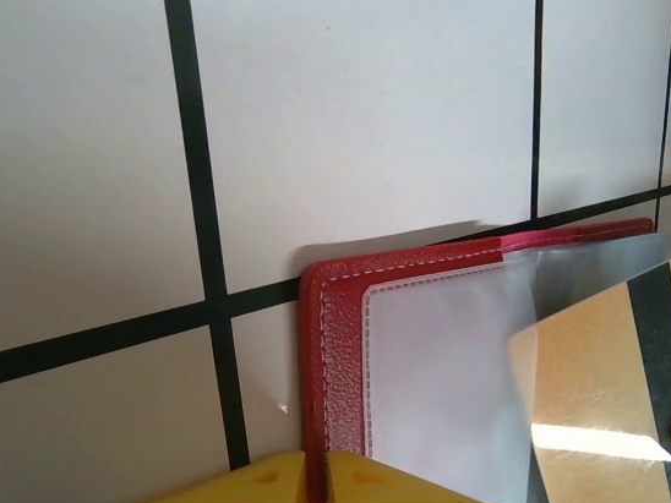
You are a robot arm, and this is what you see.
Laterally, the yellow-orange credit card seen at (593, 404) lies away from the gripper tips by 0.077 metres to the right.
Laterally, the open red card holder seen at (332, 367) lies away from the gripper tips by 0.003 metres to the right.
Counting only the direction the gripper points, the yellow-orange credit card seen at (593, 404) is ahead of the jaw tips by 0.037 metres.
